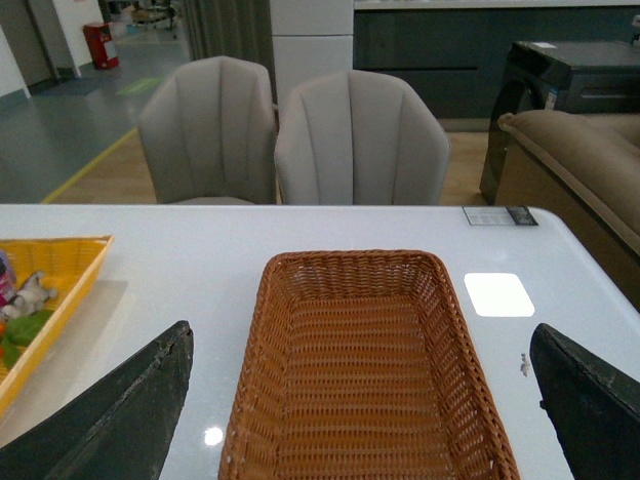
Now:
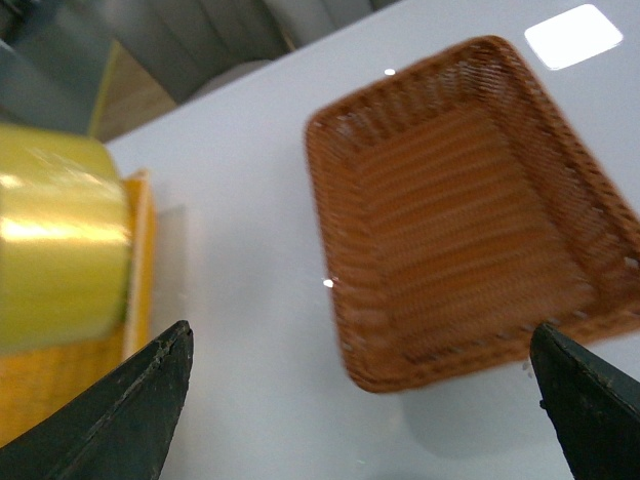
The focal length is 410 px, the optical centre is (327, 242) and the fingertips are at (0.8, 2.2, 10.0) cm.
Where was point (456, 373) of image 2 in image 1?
out of view
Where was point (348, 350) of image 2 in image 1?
[228, 463]
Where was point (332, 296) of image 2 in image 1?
[234, 407]
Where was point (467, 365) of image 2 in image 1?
out of view
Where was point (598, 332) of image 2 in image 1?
out of view
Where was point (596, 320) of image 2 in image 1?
out of view
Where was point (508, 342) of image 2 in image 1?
out of view
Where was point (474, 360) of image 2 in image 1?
out of view
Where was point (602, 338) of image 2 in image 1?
out of view
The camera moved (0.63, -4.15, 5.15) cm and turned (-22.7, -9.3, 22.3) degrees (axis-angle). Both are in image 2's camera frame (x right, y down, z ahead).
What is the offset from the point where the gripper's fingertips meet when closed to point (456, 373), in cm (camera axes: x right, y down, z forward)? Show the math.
Same point in image 1: out of view, so can't triangulate
Estimated depth ≈ 30.5 cm
Right of the camera = (x − centre x) × depth ÷ focal length = (456 − 327) × 30.5 ÷ 410 = 9.6 cm
Down from the camera = (y − centre y) × depth ÷ focal length = (373 − 242) × 30.5 ÷ 410 = 9.7 cm
Offset = (right, down, depth) − fingertips = (9.6, 9.7, 30.5) − (0.8, 2.2, 10.0) = (8.8, 7.5, 20.5) cm
Between the fingers? no
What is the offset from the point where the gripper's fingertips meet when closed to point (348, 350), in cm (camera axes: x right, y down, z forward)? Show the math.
Same point in image 1: (228, 463)
Lens distortion: small
Without the rotation = (228, 463) rotated by (22.7, 9.3, -22.3) degrees = (353, 290)
Disparity in y = 290 − 350 = -60 px
Pixels from centre = 290 − 242 = 48 px
Depth = (focal length × move down − pixels from centre × move ahead) ÷ disparity = (410 × (-4.15) − 48 × 5.15) ÷ (-60) = (-1701.5 − 247.2) ÷ (-60) = -1948.7 ÷ (-60) = 32.5 cm
Right of the camera = (x − centre x) × depth ÷ focal length = (348 − 327) × 32.5 ÷ 410 = 1.7 cm
Down from the camera = (y − centre y) × depth ÷ focal length = (350 − 242) × 32.5 ÷ 410 = 8.6 cm
Offset = (right, down, depth) − fingertips = (1.7, 8.6, 32.5) − (0.8, 2.2, 10.0) = (0.9, 6.4, 22.5) cm
Between the fingers? no
